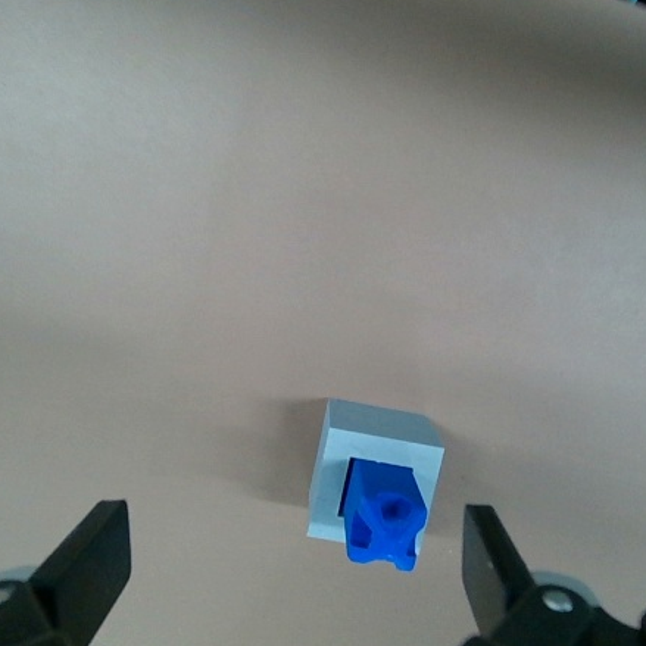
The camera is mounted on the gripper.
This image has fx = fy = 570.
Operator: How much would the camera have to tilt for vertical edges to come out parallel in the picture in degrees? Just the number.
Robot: 81
